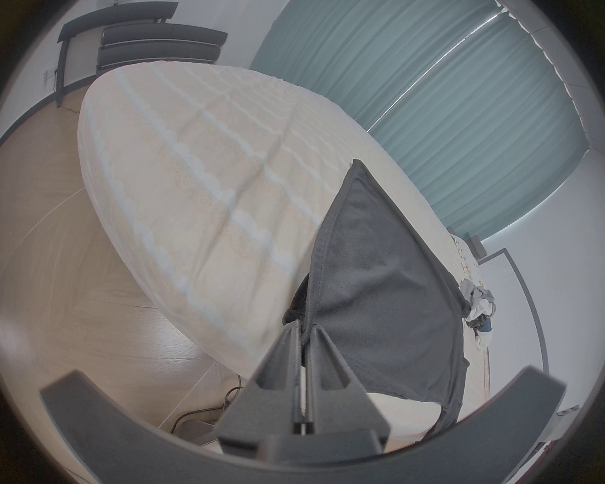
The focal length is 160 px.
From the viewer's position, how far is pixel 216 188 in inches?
5.38

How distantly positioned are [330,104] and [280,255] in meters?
1.182

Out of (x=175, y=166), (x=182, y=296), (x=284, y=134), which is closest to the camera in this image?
(x=182, y=296)

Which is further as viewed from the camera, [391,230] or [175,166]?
[391,230]

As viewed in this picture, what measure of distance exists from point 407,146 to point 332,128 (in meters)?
1.259

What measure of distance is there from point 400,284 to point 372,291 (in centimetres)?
7.9

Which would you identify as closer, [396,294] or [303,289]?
[303,289]

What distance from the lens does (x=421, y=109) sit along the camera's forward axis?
96.9 cm

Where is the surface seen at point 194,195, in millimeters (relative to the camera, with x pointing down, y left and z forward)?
(-40, 91, 123)

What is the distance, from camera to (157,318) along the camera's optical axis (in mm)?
336

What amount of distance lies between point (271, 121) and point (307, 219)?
0.214 meters

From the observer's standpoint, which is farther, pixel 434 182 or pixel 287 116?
pixel 434 182

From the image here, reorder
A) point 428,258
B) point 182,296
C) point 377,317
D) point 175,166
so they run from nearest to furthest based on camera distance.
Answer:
point 182,296 < point 175,166 < point 377,317 < point 428,258

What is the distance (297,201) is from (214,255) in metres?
0.113

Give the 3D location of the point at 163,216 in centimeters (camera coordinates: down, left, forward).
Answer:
(-2.0, 10.9, 10.5)

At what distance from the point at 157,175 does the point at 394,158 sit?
69.43 inches

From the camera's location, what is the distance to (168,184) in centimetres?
11.4

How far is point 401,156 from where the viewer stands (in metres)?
1.291

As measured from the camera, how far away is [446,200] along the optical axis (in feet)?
4.233

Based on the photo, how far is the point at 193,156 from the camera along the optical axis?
0.136 m

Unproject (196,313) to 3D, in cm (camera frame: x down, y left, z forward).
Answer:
(5.2, 7.8, 10.3)

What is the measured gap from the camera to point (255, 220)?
146mm

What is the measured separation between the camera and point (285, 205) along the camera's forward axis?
0.177m
